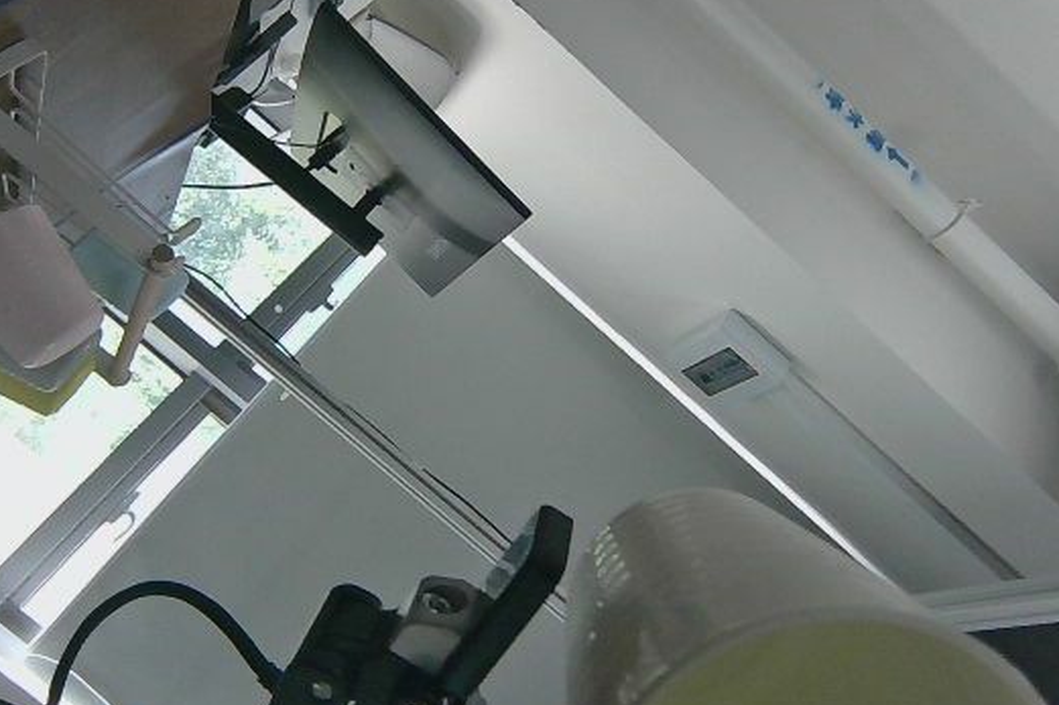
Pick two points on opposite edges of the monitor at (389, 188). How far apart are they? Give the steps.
True span ≈ 31.0 cm
Endpoints: (298, 93), (466, 267)
Apparent span = √((466 − 298)² + (267 − 93)²) = 242 px
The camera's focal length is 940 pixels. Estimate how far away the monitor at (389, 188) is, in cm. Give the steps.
Distance from the camera = focal length × true span ÷ apparent span = 940 × 31.0 ÷ 242 = 120.4 cm
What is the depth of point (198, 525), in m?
2.373
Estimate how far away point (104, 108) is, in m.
0.819
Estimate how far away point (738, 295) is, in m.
2.633
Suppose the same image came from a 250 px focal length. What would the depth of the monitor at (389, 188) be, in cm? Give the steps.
Distance from the camera = focal length × true span ÷ apparent span = 250 × 31.0 ÷ 242 = 32.0 cm
